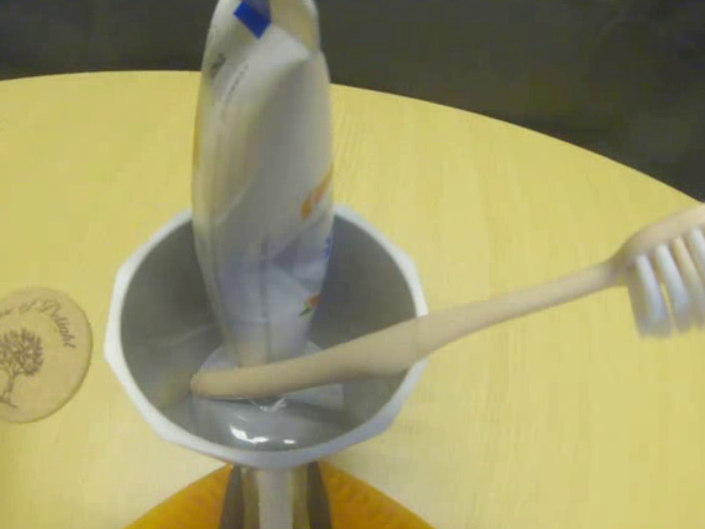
- the point at 443,206 depth (from camera): 28.3 cm.
- the point at 493,80 depth estimate: 37.6 cm.
- true distance the point at 443,206 to the point at 493,80: 22.0 cm.
- the point at 14,319 distance to camera: 17.2 cm.
- d_depth(the point at 600,186, the point at 383,523): 25.1 cm.
